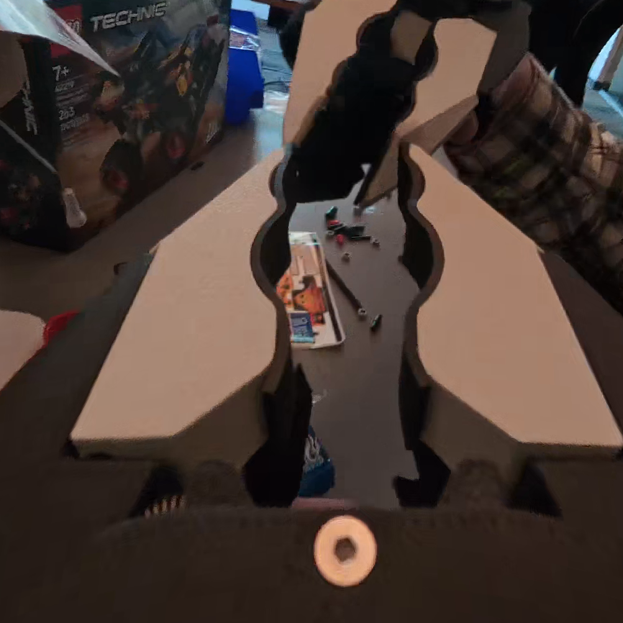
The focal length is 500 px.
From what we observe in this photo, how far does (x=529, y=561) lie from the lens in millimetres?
53

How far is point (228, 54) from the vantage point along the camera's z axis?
546 millimetres

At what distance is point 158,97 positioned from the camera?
0.426m

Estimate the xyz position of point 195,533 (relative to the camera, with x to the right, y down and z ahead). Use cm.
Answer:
(-1.1, 2.1, 5.8)

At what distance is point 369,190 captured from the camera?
0.506 feet

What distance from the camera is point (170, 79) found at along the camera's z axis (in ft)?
1.419

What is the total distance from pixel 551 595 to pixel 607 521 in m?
0.013

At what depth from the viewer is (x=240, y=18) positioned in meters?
0.693

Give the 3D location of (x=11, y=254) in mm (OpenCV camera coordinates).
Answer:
(-227, -51, 400)

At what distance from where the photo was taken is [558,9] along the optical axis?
1.580 m

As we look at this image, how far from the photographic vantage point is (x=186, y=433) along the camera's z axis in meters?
0.070

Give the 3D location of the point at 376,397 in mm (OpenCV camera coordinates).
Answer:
(45, 51, 352)

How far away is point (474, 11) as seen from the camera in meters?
0.188
